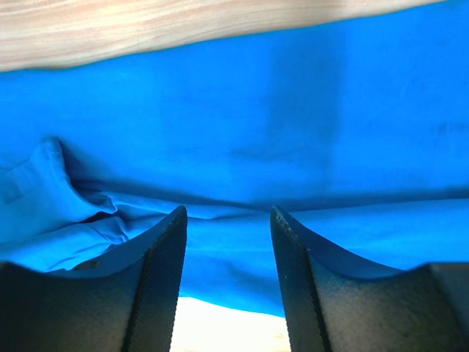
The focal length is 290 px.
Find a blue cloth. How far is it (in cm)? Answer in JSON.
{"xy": [334, 122], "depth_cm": 15.1}
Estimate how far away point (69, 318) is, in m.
0.05
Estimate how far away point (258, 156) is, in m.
0.17
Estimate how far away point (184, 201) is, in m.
0.20
